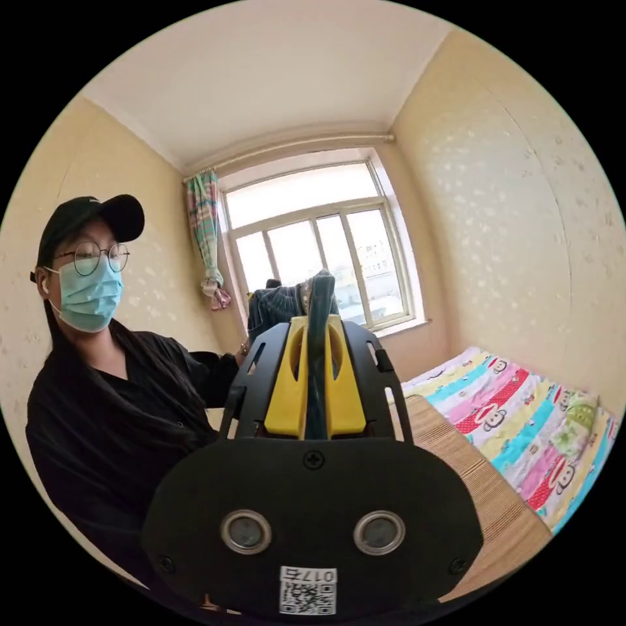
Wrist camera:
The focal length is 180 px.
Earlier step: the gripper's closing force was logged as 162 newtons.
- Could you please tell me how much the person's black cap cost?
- I'm sorry, but the price of the cap can't be told from the photo.
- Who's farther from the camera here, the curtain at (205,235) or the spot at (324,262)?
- The spot at (324,262).
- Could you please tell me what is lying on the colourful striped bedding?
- A green patterned pillow or folded cloth
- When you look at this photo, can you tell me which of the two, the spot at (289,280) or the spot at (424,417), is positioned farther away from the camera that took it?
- The spot at (289,280).
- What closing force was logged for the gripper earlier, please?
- 162 newtons
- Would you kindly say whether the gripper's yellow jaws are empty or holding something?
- They are holding a piece of dark fabric.
